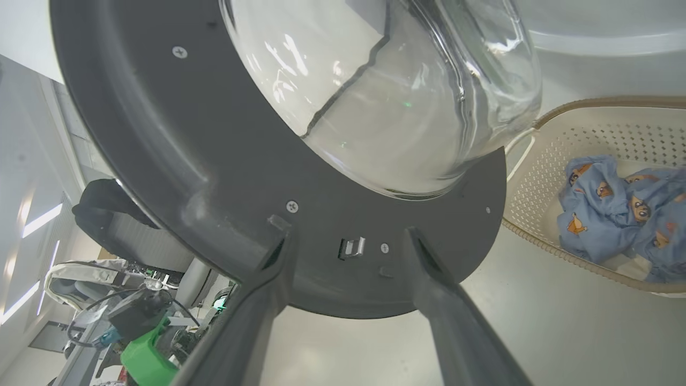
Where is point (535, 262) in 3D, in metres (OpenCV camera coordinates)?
(0.359, 0.128, 0.486)

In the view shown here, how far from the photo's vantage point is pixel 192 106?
0.473ft

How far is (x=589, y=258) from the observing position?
38.8 centimetres

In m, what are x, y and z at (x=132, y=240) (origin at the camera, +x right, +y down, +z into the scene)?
(-1.526, 0.340, 1.896)

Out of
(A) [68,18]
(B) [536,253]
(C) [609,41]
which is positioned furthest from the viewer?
(B) [536,253]

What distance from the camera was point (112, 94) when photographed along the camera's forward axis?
12.6 centimetres

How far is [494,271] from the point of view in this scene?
542 millimetres

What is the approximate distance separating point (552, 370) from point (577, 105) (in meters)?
0.42

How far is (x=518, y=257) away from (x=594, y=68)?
342mm

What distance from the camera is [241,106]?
6.25 inches

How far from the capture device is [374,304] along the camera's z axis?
0.541 feet

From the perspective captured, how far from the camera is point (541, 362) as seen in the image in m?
0.42

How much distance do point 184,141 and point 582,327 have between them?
1.863 feet

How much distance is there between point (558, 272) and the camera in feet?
1.47

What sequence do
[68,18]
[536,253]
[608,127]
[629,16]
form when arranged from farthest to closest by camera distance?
[536,253]
[608,127]
[629,16]
[68,18]

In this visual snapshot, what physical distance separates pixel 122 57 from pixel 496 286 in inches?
24.82

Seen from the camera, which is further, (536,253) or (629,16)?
(536,253)

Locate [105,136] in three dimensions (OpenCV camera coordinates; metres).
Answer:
(-0.111, -0.027, 0.121)

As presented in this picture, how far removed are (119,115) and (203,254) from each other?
0.262 ft

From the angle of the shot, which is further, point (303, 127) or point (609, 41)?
point (609, 41)

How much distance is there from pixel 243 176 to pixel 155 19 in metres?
0.10

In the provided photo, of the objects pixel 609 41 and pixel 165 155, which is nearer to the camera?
pixel 165 155

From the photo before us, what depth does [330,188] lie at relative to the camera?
175mm
